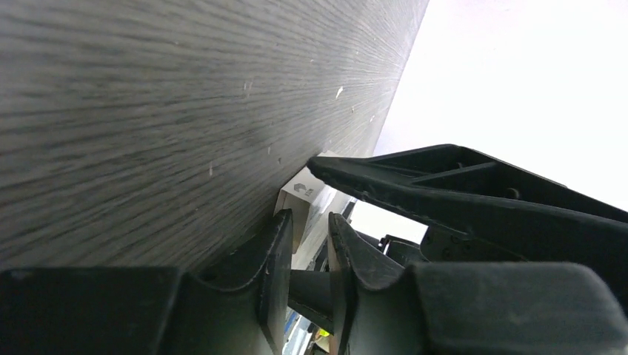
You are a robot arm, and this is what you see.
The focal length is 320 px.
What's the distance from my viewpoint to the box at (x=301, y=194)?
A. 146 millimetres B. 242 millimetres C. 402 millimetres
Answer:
A
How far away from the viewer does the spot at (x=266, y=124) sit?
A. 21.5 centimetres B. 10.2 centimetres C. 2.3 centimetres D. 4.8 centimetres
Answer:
B
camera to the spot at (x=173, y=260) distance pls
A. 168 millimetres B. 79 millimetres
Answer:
B
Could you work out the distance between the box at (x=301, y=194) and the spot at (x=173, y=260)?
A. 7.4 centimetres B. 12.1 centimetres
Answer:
A
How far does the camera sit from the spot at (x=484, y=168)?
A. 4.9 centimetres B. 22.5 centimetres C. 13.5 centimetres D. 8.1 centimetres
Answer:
C
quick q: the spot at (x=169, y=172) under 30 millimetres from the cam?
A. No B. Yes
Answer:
A
